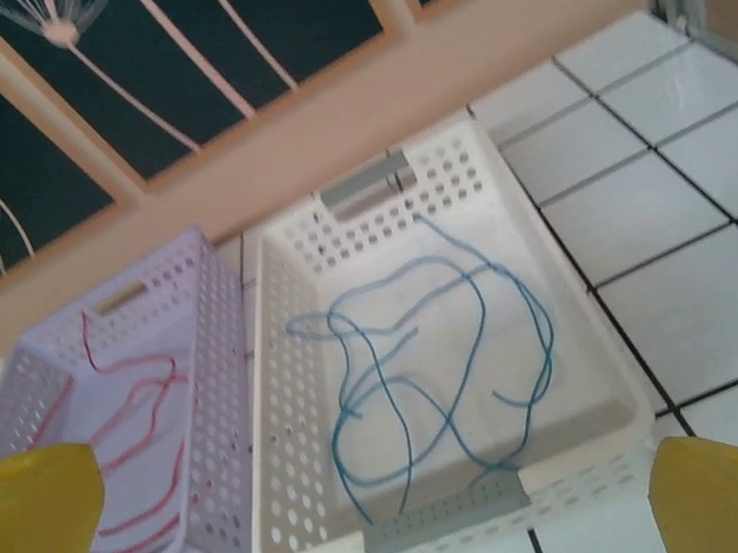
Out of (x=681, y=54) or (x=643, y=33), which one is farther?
(x=643, y=33)

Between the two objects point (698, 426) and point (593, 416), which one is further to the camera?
point (593, 416)

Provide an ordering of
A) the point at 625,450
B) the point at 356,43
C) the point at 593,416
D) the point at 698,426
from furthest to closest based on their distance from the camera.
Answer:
1. the point at 356,43
2. the point at 593,416
3. the point at 698,426
4. the point at 625,450

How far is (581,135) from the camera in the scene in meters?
0.49

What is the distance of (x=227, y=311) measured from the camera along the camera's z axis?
20.83 inches

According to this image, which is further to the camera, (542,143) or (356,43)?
(356,43)

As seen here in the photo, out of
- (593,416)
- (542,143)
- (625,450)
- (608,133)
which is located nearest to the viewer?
(625,450)

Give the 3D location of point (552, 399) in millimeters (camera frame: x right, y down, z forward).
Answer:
(114, 76, 350)

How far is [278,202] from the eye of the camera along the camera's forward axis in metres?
0.66

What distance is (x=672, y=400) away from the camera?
1.041ft

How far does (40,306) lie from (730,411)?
0.73 metres

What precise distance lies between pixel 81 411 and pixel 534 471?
517mm

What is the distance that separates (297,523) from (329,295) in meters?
0.22

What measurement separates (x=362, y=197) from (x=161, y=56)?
0.26m

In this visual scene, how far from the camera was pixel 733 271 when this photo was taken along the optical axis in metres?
0.35

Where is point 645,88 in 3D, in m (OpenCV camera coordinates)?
(0.242, -0.165, 0.488)

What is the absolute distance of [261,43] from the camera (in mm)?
546

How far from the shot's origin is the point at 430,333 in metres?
0.43

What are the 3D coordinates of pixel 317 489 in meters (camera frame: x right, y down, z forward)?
(-0.034, 0.138, 0.364)

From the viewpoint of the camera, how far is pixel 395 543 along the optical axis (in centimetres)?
26.0

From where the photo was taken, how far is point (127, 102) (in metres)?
0.56

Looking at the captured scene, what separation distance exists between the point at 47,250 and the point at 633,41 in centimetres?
67.5

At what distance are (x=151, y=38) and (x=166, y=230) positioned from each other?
0.22 metres
